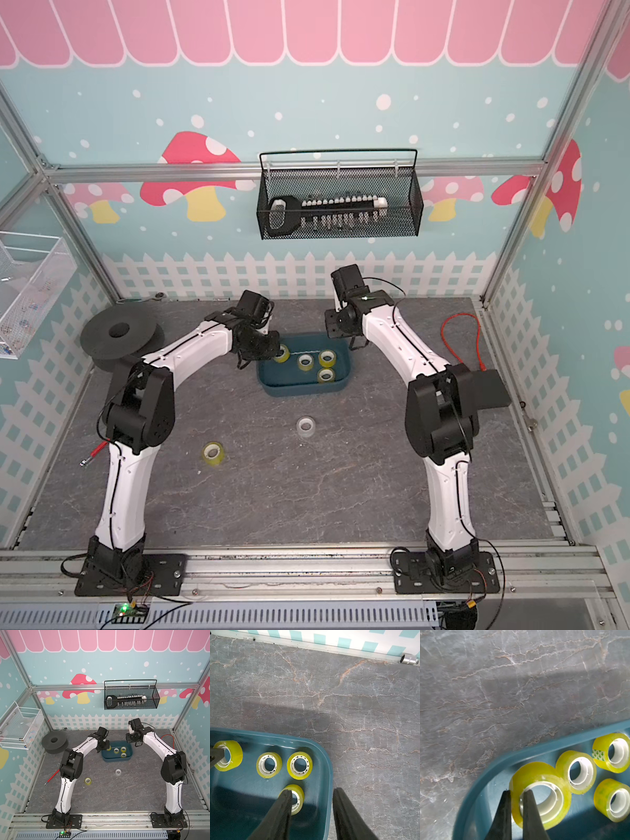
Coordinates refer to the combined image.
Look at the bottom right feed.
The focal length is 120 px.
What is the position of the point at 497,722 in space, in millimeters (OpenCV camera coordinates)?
(-32, -14, 131)

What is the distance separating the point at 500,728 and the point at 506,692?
0.039 meters

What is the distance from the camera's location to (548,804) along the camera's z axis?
0.366 ft

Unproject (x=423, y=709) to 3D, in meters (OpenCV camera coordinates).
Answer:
(-0.101, -0.024, 0.108)

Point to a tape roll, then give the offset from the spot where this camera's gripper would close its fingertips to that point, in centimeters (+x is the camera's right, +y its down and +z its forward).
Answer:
(538, 773), offset (1.9, -1.8, 0.3)

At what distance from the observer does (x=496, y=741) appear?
0.132 metres

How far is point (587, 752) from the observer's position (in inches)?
6.65

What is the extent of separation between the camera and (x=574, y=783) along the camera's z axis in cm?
15.2

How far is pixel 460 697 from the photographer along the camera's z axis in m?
0.118

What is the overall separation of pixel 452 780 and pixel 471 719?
0.064 meters

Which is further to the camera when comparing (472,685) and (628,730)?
(628,730)

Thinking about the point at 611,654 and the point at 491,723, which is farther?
the point at 611,654

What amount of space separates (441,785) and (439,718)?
65mm

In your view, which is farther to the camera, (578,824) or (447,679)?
(578,824)

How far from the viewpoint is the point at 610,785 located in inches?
6.76

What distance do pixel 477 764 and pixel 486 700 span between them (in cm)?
6.8

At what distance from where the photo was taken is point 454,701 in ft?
0.382

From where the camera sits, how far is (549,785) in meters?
0.100
